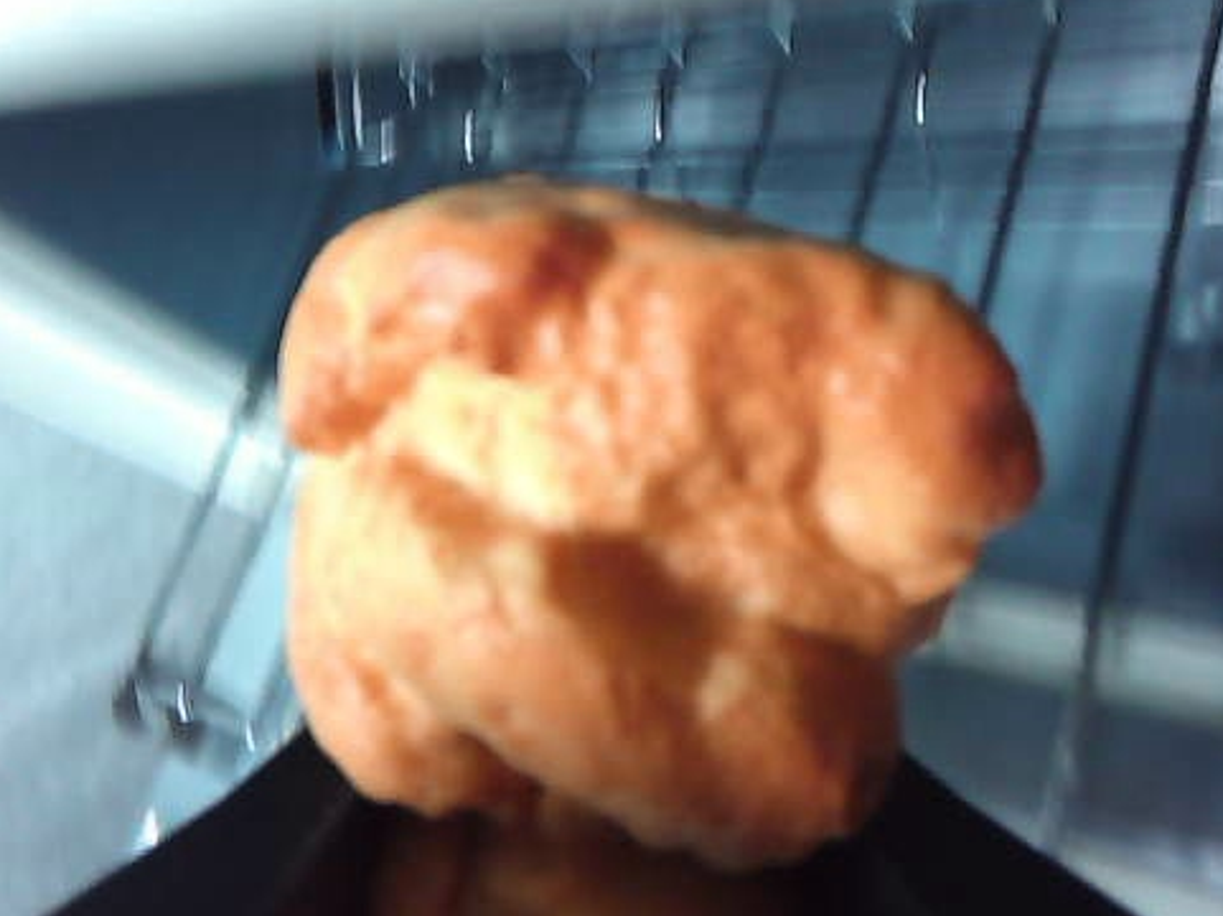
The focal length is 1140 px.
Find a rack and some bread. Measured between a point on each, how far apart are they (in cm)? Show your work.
Rack: at (1170, 240), depth ~ 20.4 cm
Bread: at (636, 494), depth ~ 7.0 cm
Difference in the image plane ~ 10.6 cm
Depth difference = 20.4 - 7.0 = 13.4 cm
Total distance = sqrt(difference in the image plane**2 + depth difference**2) = sqrt(10.6**2 + 13.4**2) = 17.1 cm
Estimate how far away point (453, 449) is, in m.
0.074
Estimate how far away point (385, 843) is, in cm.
9.1
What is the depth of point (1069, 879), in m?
0.075
